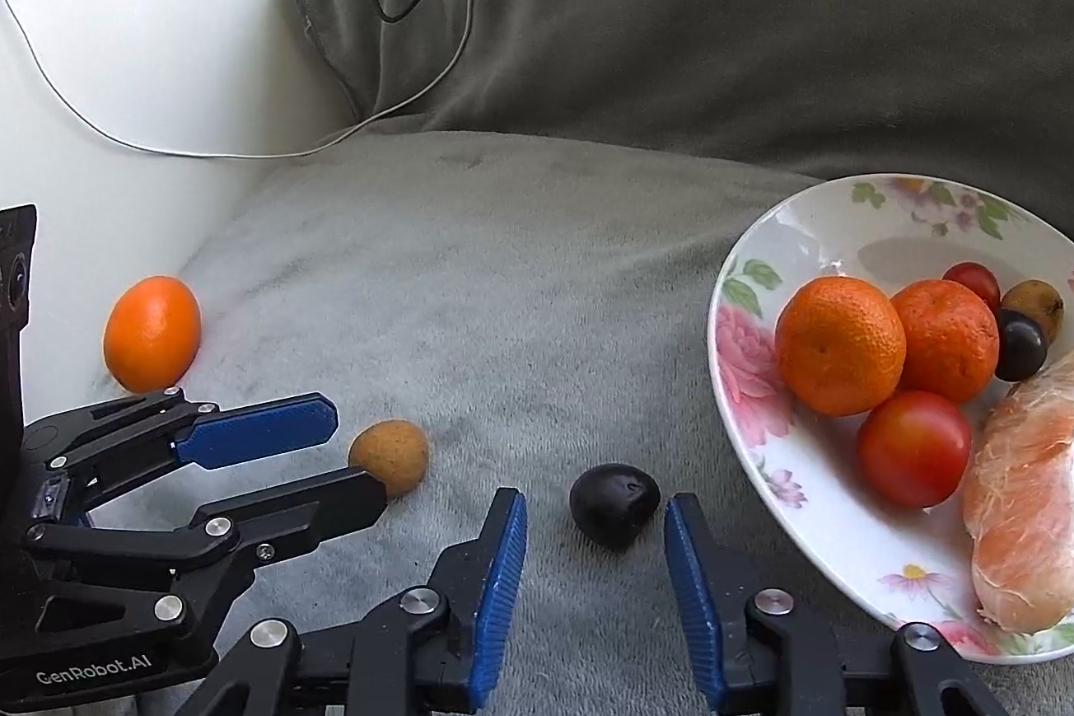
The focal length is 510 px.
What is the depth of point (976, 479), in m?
0.103
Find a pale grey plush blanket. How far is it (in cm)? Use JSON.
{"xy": [587, 319], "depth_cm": 18.8}
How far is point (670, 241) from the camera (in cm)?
20.5
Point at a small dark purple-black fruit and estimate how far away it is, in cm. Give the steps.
Location: (616, 506)
Edge pixels: (585, 538), (637, 467)
Size in the image = sqrt((637 - 585)**2 + (538 - 467)**2) = 88 px
True size ~ 2.4 cm
Distance from the camera = focal length * true size / size in the image = 510 * 2.4 / 88 = 13.9 cm
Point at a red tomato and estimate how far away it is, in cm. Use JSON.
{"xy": [914, 448], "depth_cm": 10.8}
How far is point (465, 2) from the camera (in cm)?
26.3
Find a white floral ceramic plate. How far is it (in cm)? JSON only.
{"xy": [760, 385], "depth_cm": 13.2}
